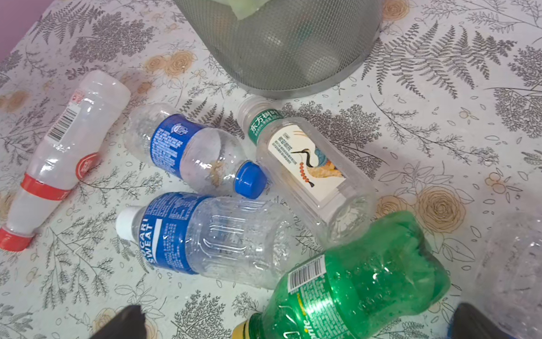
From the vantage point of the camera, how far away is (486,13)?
31.9cm

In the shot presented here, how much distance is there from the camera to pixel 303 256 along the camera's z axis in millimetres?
282

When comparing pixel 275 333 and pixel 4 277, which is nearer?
pixel 275 333

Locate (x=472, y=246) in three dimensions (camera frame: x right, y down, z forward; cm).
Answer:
(16.2, 5.7, 24.4)

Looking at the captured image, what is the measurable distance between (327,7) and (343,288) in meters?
0.21

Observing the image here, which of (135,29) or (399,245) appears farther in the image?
(135,29)

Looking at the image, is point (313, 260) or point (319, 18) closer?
point (313, 260)

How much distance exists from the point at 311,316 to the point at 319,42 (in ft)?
0.70

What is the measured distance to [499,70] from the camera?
0.952 ft

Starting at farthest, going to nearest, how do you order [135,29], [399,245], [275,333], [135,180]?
[135,29] > [135,180] > [275,333] > [399,245]

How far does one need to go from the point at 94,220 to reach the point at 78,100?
12.8 centimetres

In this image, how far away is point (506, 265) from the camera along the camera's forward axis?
0.23m

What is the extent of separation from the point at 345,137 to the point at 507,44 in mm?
191

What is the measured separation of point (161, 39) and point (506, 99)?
0.45 meters

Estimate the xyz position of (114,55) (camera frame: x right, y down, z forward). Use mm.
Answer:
(-238, -167, 496)

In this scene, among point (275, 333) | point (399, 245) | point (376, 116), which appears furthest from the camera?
point (376, 116)

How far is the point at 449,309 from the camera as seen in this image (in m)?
0.23

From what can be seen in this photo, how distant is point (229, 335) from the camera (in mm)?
281

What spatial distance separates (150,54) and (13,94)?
0.24m

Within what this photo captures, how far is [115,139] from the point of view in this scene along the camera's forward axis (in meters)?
0.42

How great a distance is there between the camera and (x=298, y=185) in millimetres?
243

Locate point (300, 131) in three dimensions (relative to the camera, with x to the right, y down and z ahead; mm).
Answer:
(27, -31, 265)

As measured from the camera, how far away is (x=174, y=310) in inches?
12.03
